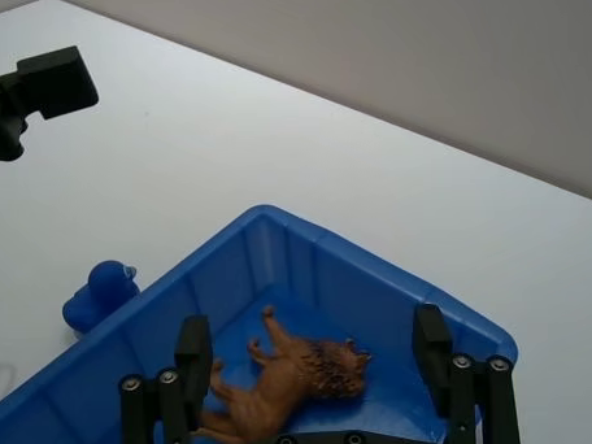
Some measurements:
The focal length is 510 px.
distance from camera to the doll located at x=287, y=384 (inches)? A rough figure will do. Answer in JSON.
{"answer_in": 11}

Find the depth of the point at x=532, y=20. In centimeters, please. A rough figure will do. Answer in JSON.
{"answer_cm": 38}

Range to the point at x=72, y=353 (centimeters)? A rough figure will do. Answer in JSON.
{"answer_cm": 26}

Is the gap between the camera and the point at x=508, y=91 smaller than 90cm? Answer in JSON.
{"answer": true}

